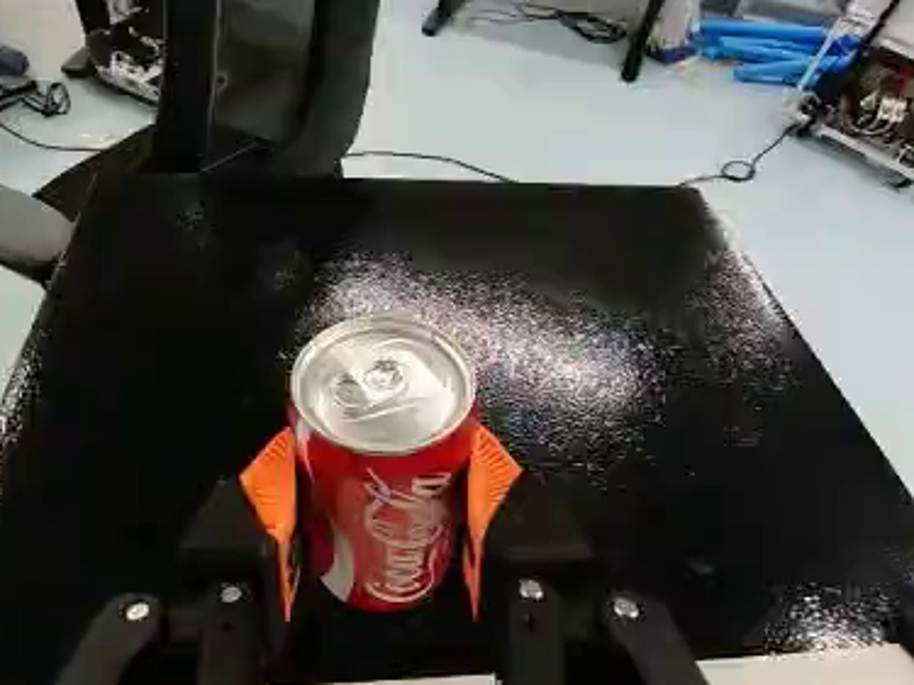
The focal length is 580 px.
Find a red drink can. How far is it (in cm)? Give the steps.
Position in the image: (383, 388)
Edge pixels: (303, 463), (466, 463)
Span in pixels = 466 - 303 = 163 px
Real span: about 4.9 cm
Depth = focal length * real span / span in pixels = 580 * 4.9 / 163 = 17.4 cm
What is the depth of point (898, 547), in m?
0.281
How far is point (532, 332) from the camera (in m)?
0.357
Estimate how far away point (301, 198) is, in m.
0.423
